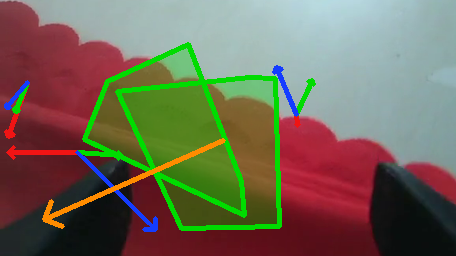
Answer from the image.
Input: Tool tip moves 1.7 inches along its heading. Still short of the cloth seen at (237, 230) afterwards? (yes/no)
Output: Yes.
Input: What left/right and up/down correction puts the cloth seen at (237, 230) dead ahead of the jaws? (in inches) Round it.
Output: Move 0 inches left and 3 inches down.
